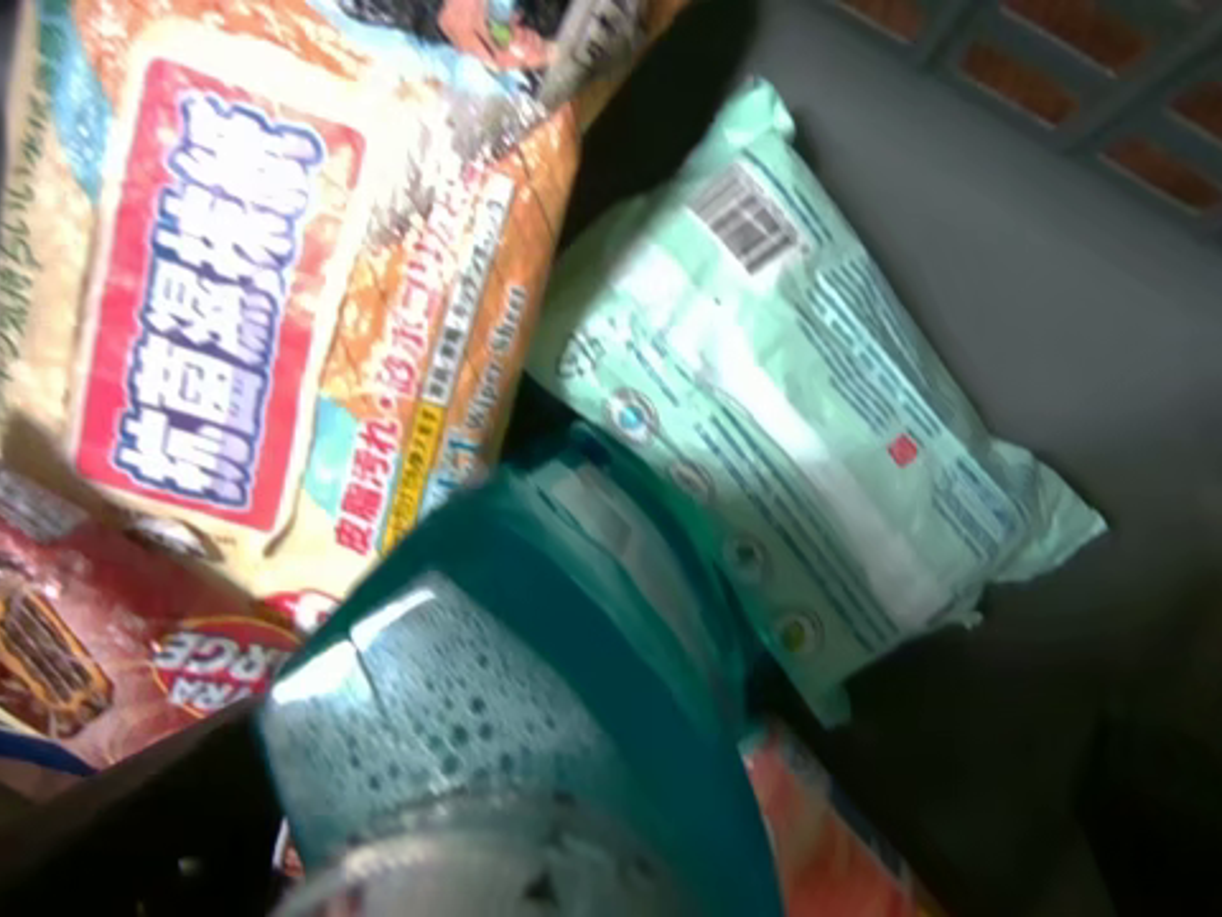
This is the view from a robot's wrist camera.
**Would you mind estimating how wide the black barcode at (731,205) is in cm? Number only.**
1.4

**How long would the black barcode at (731,205) be if I held it up to a ruler in cm? Number only.**
2.2

**i need the depth for the black barcode at (731,205)
Report lengths in cm. Number only.**
17.4

